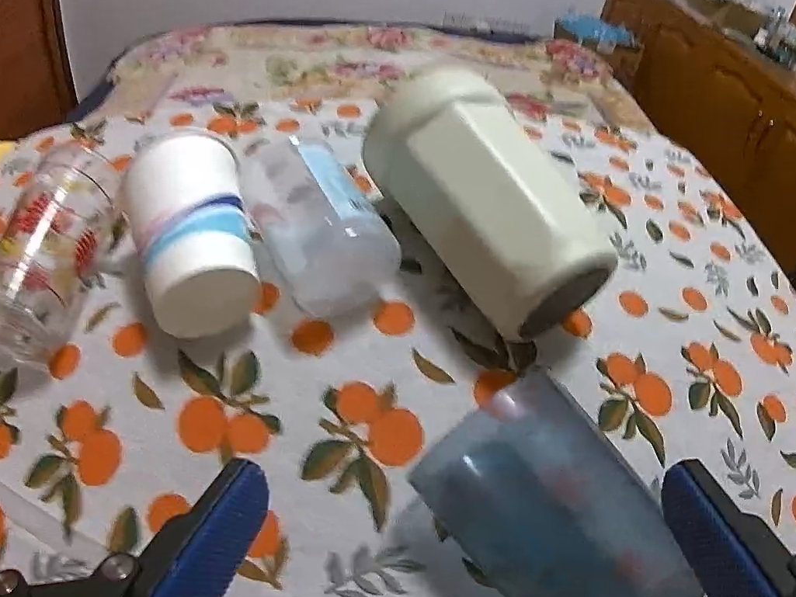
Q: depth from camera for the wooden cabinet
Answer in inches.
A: 46.5
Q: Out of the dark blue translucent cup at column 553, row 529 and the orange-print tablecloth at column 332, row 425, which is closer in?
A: dark blue translucent cup
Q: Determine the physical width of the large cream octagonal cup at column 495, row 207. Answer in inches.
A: 2.9
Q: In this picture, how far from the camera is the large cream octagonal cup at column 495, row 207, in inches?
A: 8.2
